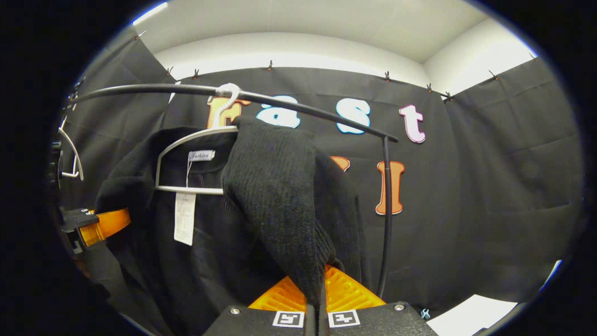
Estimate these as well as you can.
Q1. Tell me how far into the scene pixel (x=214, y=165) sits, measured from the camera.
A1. 24.2 centimeters

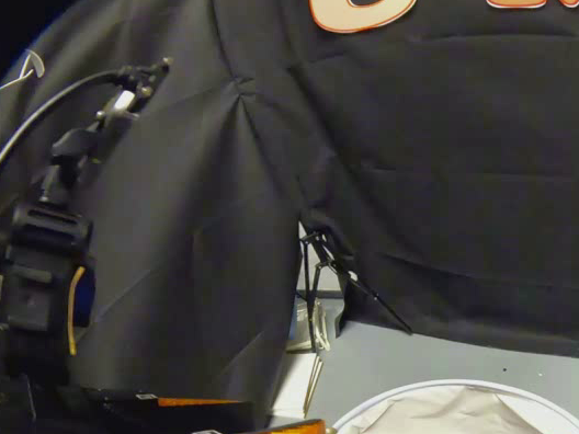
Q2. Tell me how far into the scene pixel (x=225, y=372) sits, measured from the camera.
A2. 96.5 centimeters

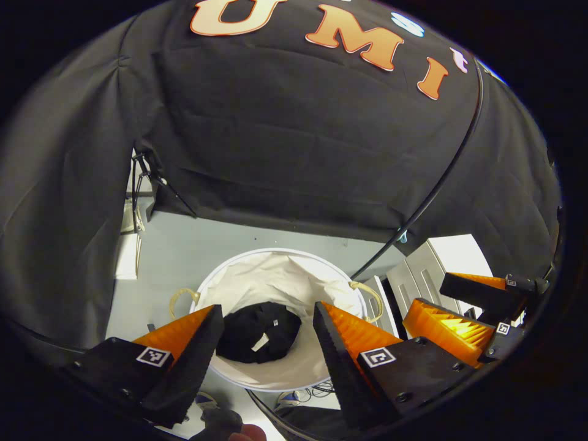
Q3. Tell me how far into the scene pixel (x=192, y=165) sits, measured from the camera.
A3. 72.3 centimeters

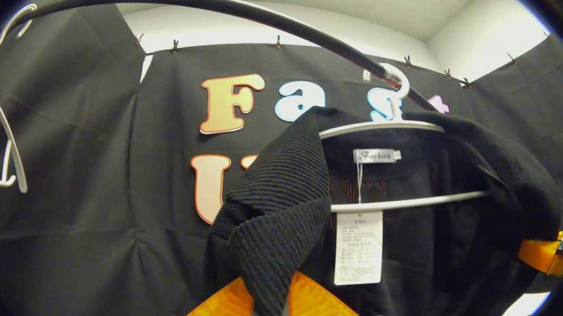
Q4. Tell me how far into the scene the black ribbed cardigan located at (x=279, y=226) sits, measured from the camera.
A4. 11.2 centimeters

